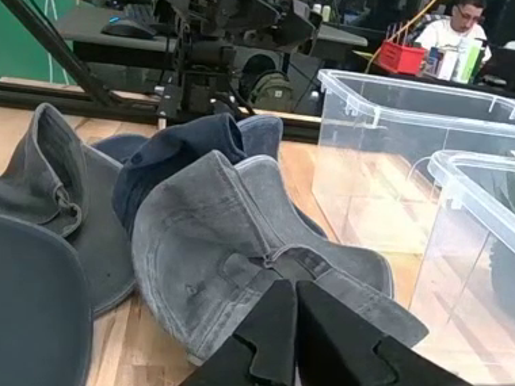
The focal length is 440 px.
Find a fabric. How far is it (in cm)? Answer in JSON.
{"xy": [183, 146], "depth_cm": 32.8}
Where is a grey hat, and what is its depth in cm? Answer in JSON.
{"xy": [225, 240], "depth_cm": 31.8}
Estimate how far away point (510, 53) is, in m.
2.55
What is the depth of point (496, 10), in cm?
379.8
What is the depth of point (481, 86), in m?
2.47
